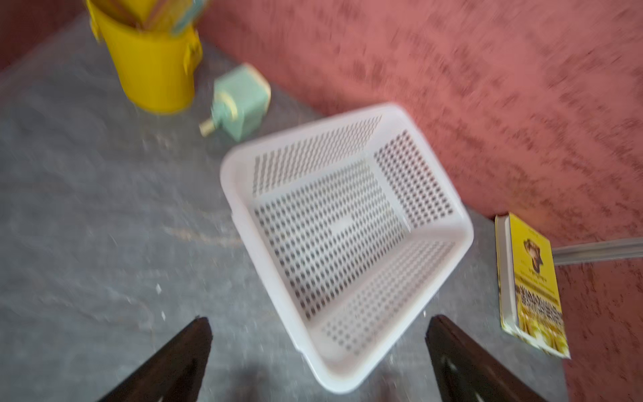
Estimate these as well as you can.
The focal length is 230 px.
* **the small green sharpener range from camera:** 30.7 centimeters.
* **side offset from the fingertips to the small green sharpener:** 10.5 centimeters left.
* **Vertical end effector aim correction toward the small green sharpener (wrist cam):** Up.
